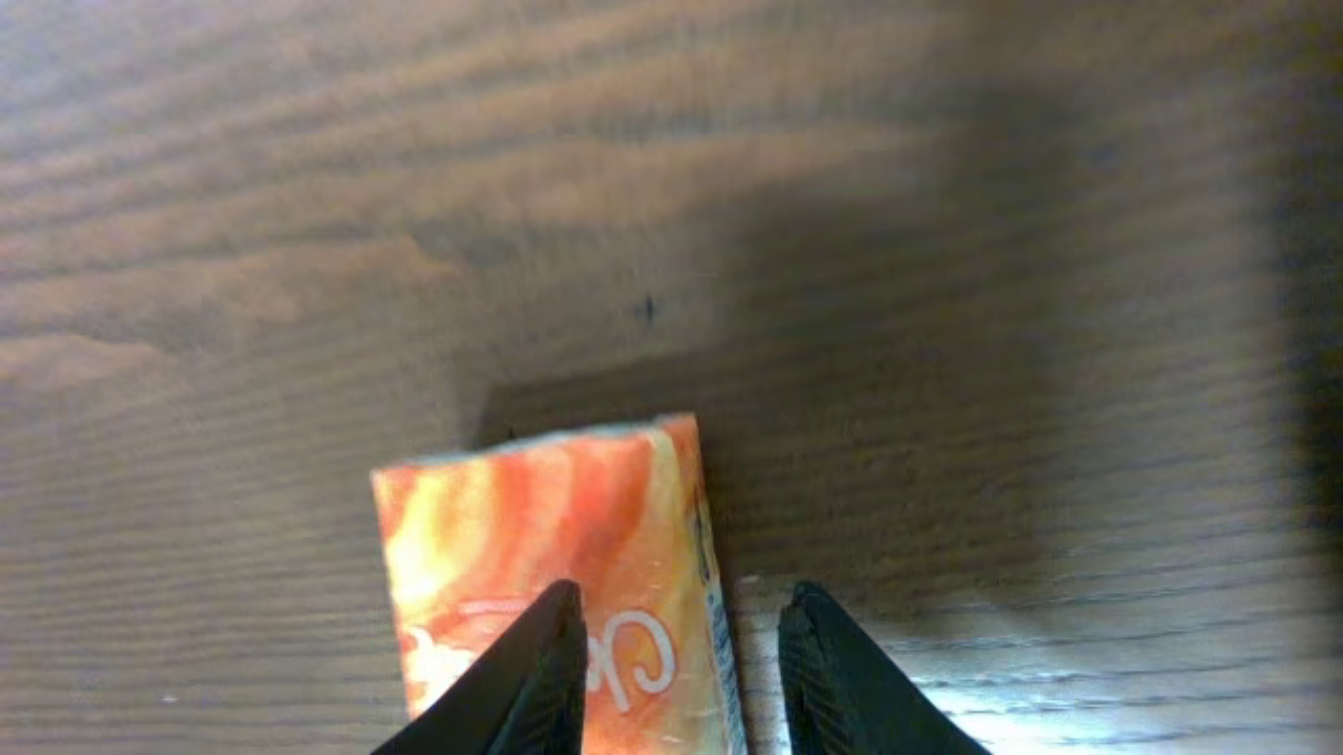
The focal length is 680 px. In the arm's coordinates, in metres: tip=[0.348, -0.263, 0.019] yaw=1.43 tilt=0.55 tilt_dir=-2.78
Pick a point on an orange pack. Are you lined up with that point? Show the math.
Orange pack: pixel (571, 504)
Where the gripper would land: (674, 614)
Error right in the image ≈ -0.014 m
Error up in the image ≈ 0.016 m
Image right, in the arm's axes = (cos(yaw), sin(yaw)) = (cos(1.43), sin(1.43)) = (0.140, 0.990)
Image up, in the arm's axes = (-sin(yaw), cos(yaw)) = (-0.990, 0.140)
Move = error right × image right + error up × image up = -0.014 × (0.140, 0.990) + 0.016 × (-0.990, 0.140) = (-0.018, -0.012) m
Target = tip + move = (0.348, -0.263) + (-0.018, -0.012) = (0.330, -0.275) m
Distance to move = √((-0.018)² + (-0.012)²) = 0.022 m
Lined up (within 0.02 m)? 0.022 ≥ 0.02, so no
